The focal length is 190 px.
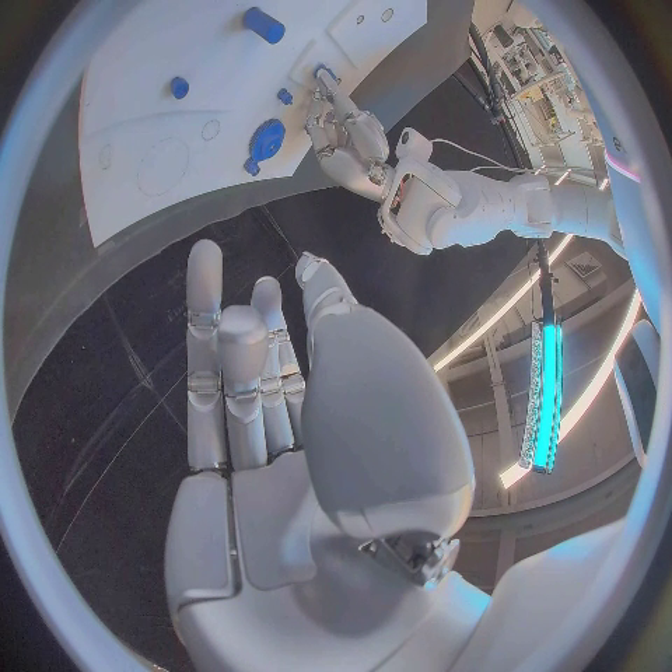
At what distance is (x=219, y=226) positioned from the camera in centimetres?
80.6

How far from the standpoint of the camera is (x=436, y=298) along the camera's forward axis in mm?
1120

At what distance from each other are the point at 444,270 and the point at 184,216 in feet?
4.163

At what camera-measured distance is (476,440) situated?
2.069 metres

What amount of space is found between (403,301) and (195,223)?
3.748ft

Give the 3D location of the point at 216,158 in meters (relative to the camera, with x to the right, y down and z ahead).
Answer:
(-0.154, -0.190, 0.183)

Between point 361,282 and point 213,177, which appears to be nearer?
point 213,177

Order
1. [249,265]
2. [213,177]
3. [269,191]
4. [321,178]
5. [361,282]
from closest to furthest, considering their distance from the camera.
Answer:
[213,177]
[269,191]
[321,178]
[249,265]
[361,282]

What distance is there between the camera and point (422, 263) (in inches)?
41.17

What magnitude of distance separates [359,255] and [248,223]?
0.655m

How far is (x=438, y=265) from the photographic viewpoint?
3.394 feet

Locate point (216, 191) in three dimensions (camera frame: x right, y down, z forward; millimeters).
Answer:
(-184, -186, 237)

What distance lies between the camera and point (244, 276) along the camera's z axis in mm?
865

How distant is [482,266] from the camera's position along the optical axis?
3.253 ft

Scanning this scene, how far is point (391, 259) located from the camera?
3.410ft

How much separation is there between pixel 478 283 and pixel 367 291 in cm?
79.0

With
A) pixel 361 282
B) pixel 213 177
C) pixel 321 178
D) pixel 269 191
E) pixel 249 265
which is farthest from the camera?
pixel 361 282

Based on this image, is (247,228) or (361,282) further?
(361,282)

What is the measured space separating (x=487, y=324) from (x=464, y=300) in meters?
1.275

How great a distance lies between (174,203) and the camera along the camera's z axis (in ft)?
0.582

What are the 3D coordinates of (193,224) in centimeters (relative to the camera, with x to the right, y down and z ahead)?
(-23.7, -15.3, 25.4)

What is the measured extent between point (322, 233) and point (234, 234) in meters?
0.492
